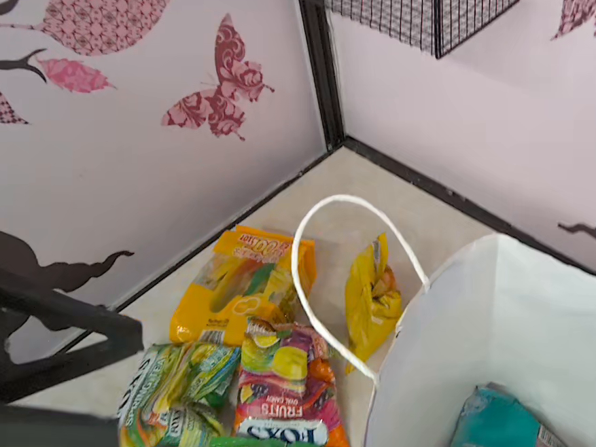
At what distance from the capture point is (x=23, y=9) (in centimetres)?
55.5

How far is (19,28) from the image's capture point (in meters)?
0.562

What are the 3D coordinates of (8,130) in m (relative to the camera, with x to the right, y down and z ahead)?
(-0.315, -0.101, 0.601)

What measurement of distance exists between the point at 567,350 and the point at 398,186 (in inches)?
17.62

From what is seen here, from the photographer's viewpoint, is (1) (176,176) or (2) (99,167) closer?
(2) (99,167)

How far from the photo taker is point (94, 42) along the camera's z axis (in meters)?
0.609

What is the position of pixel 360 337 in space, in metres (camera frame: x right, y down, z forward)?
(0.078, 0.127, 0.546)

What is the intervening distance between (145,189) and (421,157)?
434 millimetres

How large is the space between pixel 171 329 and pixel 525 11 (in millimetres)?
561

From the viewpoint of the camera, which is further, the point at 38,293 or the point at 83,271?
the point at 83,271

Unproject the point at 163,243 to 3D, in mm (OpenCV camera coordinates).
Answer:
(-202, 28, 800)

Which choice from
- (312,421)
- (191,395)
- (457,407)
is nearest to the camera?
(457,407)

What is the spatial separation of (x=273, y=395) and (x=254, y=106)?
17.75 inches

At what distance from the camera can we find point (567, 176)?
557 mm

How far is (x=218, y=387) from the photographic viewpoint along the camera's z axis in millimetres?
569

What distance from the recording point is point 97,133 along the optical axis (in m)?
0.660

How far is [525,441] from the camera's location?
42.5 centimetres

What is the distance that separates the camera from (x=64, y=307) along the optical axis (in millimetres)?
250

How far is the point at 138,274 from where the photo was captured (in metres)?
0.797

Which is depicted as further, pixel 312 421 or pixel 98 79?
pixel 98 79

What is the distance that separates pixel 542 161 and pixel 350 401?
0.390 metres

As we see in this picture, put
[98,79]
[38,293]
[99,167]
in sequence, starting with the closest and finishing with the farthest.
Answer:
[38,293], [98,79], [99,167]

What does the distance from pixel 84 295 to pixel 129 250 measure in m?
0.081
